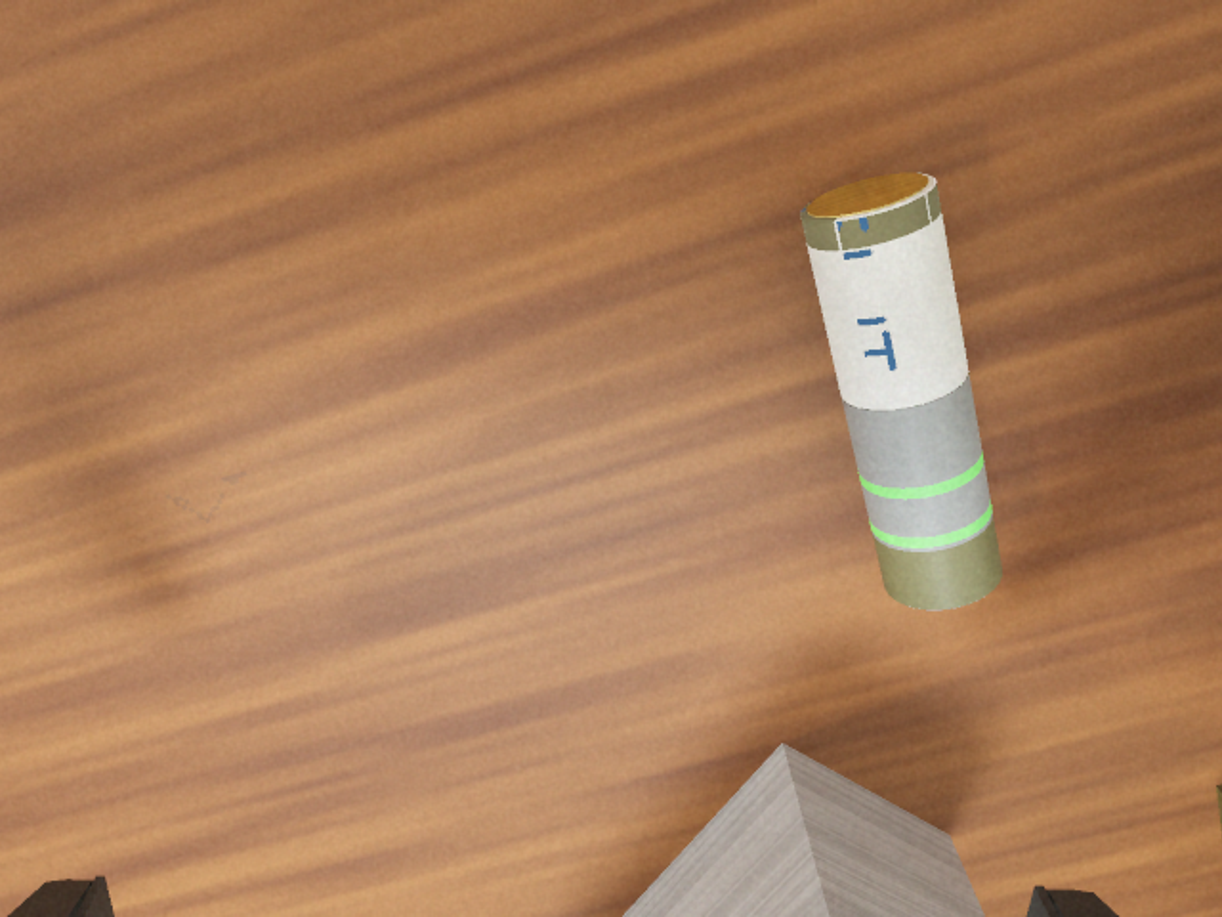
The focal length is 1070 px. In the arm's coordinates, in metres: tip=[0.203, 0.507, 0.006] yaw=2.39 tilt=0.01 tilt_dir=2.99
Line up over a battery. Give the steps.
Battery: pixel (905, 386)
Going straight down, the gripper lands at: (569, 699)
Gap right in the image ≈ 0.035 m
Gap up in the image ≈ 0.053 m
Image right, in the arm's axes = (cos(yaw), sin(yaw)) = (cos(2.39), sin(2.39)) = (-0.731, 0.683)
Image up, in the arm's axes = (-sin(yaw), cos(yaw)) = (-0.683, -0.731)
Move = gap right · image right + gap up · image up = 0.035 · (-0.731, 0.683) + 0.053 · (-0.683, -0.731) = (-0.062, -0.015) m
New position = tip + move = (0.203, 0.507) + (-0.062, -0.015) = (0.141, 0.492) m
Length of the move = √((-0.062)² + (-0.015)²) = 0.064 m
Lined up before moving (within 0.02 m)? 0.064 ≥ 0.02, so no
